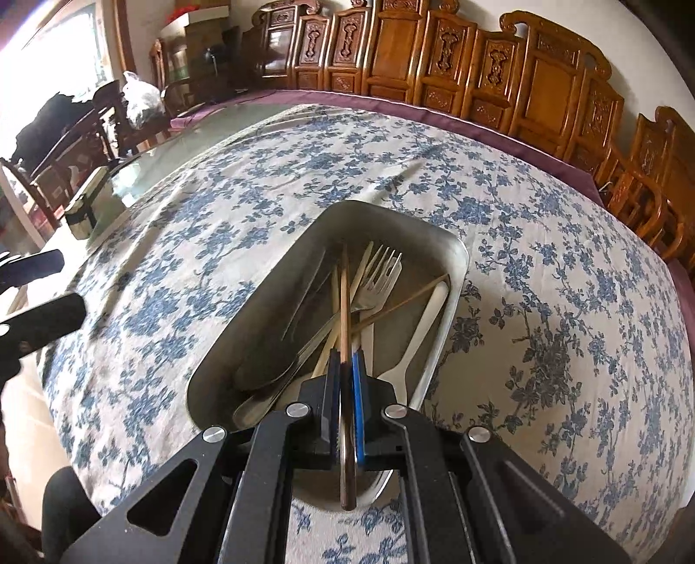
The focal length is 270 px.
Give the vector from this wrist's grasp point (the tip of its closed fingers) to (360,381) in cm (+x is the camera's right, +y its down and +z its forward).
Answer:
(0.5, -0.3, -3.1)

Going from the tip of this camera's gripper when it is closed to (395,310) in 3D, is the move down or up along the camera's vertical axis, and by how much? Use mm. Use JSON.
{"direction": "up", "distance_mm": 22}

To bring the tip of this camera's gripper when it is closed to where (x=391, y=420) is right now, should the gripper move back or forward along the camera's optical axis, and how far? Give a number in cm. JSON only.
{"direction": "back", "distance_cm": 5.3}

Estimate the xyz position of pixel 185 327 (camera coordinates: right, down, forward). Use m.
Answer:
(-0.145, 0.031, 0.209)

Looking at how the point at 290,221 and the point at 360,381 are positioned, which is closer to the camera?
the point at 360,381

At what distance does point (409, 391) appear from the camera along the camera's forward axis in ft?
0.587

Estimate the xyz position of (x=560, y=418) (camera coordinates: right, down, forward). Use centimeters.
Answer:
(18.5, 10.8, 15.6)

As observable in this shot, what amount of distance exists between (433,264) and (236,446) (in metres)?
0.201

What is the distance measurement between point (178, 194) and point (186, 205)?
0.039 meters

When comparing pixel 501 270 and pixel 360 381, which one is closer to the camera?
pixel 360 381

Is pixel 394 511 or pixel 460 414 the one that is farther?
pixel 460 414

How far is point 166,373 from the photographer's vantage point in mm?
183

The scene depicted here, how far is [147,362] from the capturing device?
187 mm

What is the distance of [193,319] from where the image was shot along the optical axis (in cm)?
21.5

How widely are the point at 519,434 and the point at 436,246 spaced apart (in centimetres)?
17.0

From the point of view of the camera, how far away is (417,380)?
0.184 metres

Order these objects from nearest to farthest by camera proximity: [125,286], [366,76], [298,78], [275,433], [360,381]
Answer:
[275,433]
[360,381]
[125,286]
[366,76]
[298,78]

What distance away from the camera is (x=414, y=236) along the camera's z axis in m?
0.215

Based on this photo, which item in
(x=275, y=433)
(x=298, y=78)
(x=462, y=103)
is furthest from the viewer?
(x=298, y=78)

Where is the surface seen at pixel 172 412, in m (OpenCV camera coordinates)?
(-0.138, 0.096, 0.165)

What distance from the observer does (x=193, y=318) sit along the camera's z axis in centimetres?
21.5

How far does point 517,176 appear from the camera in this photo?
37.4 centimetres

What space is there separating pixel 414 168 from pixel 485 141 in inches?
24.42

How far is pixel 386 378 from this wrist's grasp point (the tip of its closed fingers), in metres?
0.062

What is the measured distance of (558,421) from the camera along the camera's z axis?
0.508ft

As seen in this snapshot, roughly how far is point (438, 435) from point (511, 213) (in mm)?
345

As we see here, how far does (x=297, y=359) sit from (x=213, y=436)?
0.113 meters
